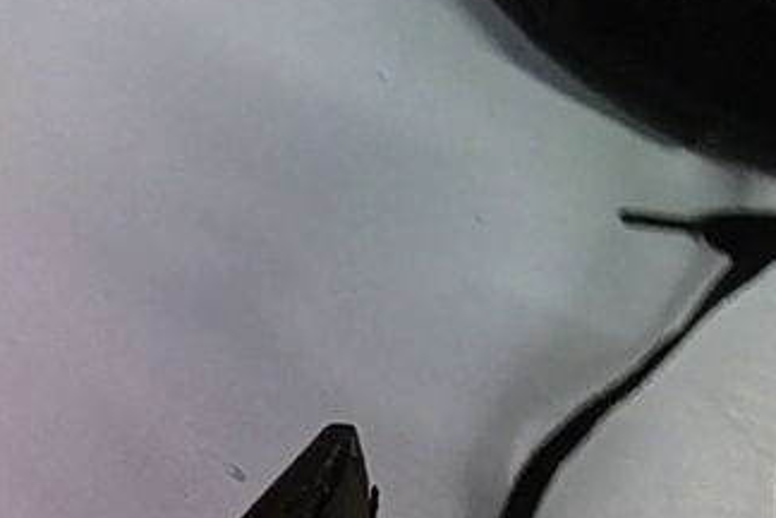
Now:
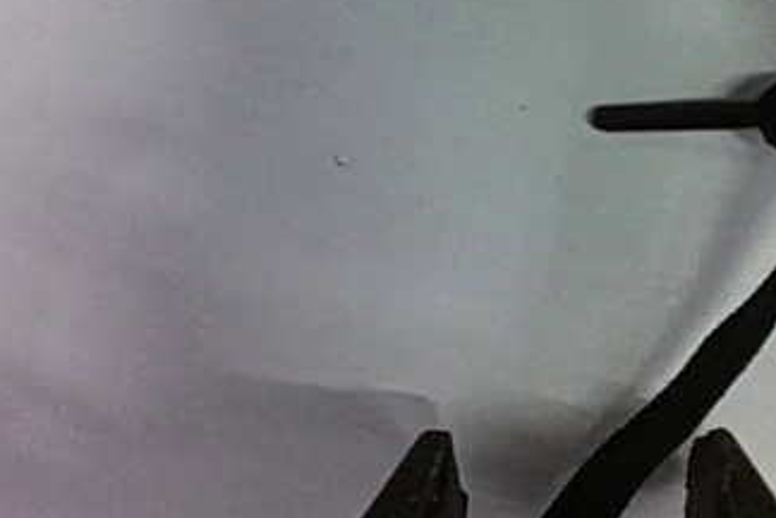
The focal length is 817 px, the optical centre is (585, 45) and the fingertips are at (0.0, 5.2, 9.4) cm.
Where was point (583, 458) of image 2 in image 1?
[577, 399]
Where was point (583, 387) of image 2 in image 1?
[581, 359]
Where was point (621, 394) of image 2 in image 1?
[601, 367]
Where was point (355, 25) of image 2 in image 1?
[502, 148]
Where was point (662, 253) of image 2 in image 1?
[640, 295]
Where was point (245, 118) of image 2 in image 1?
[427, 185]
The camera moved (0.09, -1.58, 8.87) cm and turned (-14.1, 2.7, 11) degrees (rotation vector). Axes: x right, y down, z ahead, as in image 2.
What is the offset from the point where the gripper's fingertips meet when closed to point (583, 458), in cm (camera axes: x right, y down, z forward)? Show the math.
Same point in image 1: (577, 399)
Lens distortion: noticeable, but triangulation still works here
With the camera's turn undone = (577, 399) rotated by (14.1, -2.7, -11) degrees = (585, 179)
Disparity in y = 179 - 458 = -279 px
Pixels from centre = 179 - 45 = 134 px
Depth = (focal length · move down - pixels from centre · move ahead) / disparity = (817 · (-1.58) - 134 · 8.87) / (-279) = (-1290.86 - 1188.58) / (-279) = -2479.44 / (-279) = 8.9 cm
Right of the camera ≈ 0.0 cm
Down from the camera ≈ 4.9 cm
Offset = (right, down, depth) - fingertips = (0.0, 4.9, 8.9) - (0.0, 5.2, 9.4) = (0.0, -0.3, -0.5) cm
Between the fingers? yes
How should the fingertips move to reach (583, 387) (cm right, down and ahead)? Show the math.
Same point in image 1: (581, 359)
Lens distortion: noticeable, but triangulation still works here
With the camera's turn undone = (581, 359) rotated by (14.1, -2.7, -11) degrees = (582, 144)
Disparity in y = 144 - 387 = -243 px
Pixels from centre = 144 - 45 = 99 px
Depth = (focal length · move down - pixels from centre · move ahead) / disparity = (817 · (-1.58) - 99 · 8.87) / (-243) = (-1290.86 - 878.13) / (-243) = -2168.99 / (-243) = 8.9 cm
Right of the camera ≈ 0.0 cm
Down from the camera ≈ 4.0 cm
Offset = (right, down, depth) - fingertips = (0.0, 4.0, 8.9) - (0.0, 5.2, 9.4) = (0.0, -1.2, -0.5) cm
Between the fingers? maybe
